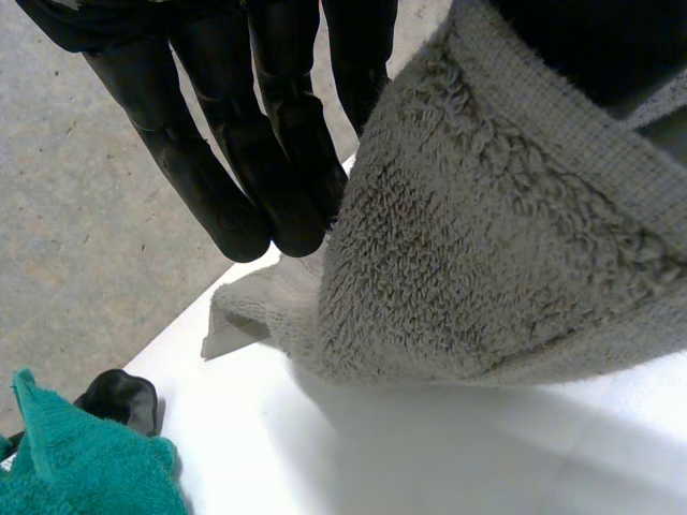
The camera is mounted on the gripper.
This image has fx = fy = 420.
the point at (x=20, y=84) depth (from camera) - 0.481 m
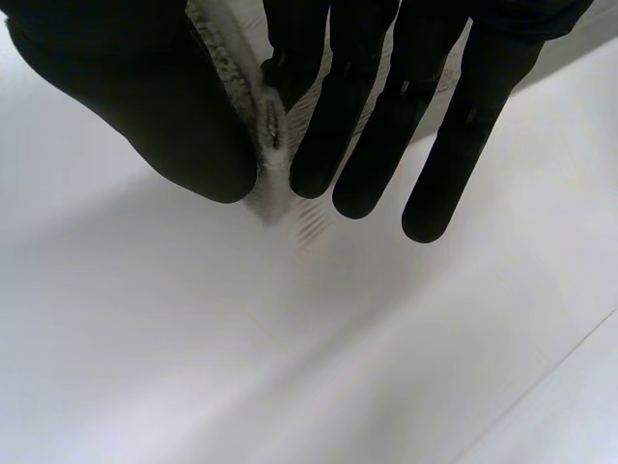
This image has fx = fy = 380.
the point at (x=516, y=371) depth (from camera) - 0.274 m
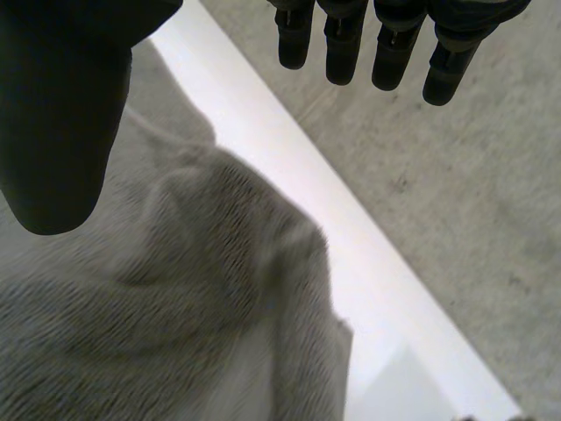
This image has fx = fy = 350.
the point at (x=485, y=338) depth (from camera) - 0.502 m
